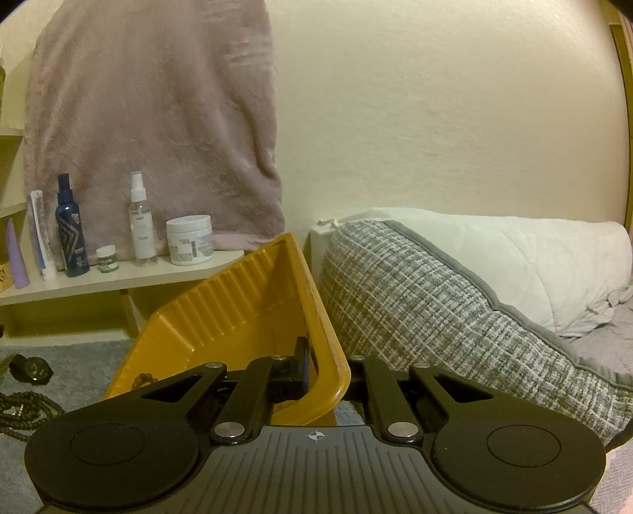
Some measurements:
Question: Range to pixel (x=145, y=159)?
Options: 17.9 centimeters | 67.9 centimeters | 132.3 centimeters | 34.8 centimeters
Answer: 34.8 centimeters

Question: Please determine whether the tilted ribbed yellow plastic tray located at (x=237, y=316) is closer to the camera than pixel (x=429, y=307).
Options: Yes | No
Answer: No

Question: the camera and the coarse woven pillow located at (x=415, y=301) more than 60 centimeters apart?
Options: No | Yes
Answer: No

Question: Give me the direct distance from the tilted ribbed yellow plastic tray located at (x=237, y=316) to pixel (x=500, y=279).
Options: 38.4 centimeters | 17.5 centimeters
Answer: 38.4 centimeters

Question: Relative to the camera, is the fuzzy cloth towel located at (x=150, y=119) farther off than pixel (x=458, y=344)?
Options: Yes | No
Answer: Yes

